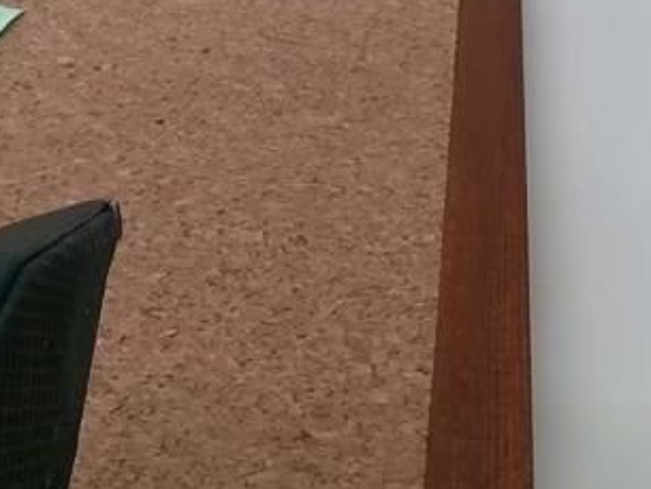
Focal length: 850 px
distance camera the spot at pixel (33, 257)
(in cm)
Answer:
About 7.9cm.
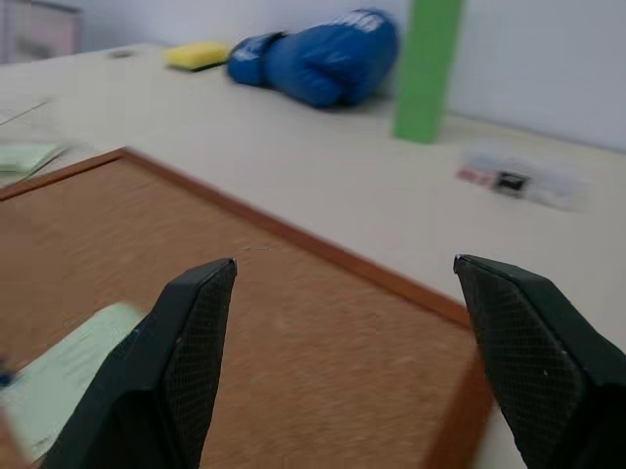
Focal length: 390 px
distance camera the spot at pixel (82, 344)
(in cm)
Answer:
About 20.4cm.
